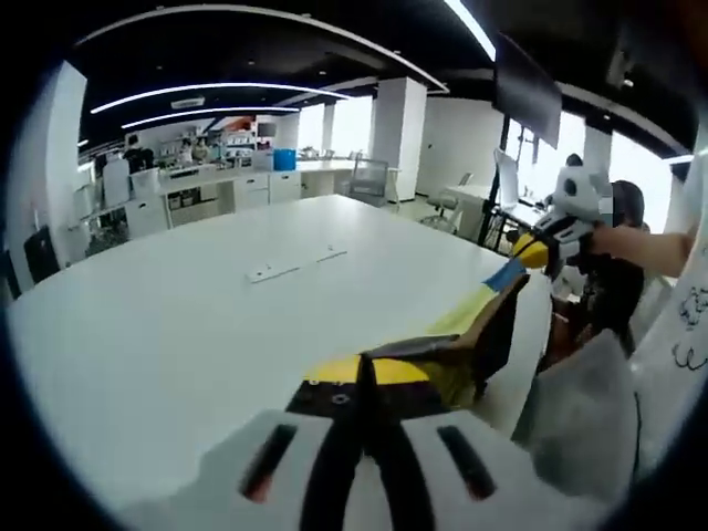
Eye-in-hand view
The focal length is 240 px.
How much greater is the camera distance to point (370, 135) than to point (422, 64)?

approx. 209 cm

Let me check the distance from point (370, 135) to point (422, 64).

approx. 236 cm

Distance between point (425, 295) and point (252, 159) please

approx. 306 cm

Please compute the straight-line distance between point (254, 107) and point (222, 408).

approx. 776 cm

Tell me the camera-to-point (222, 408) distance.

approx. 23 cm

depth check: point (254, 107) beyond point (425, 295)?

yes

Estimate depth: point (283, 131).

approx. 621 cm

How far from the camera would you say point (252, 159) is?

approx. 268 cm

